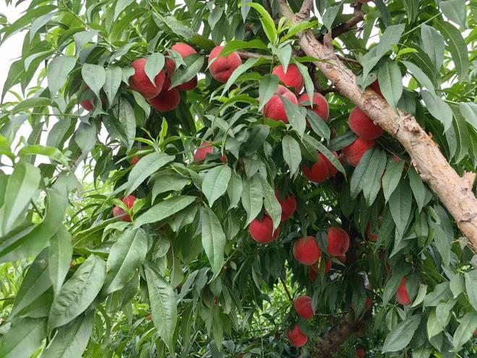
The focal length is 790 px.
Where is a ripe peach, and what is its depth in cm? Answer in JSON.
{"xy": [172, 65], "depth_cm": 140.2}
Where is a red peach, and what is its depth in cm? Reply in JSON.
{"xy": [144, 81], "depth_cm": 134.3}
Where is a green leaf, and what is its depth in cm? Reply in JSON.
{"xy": [162, 306], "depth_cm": 105.6}
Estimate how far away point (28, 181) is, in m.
0.908
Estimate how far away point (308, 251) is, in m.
1.611
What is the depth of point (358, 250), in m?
1.783
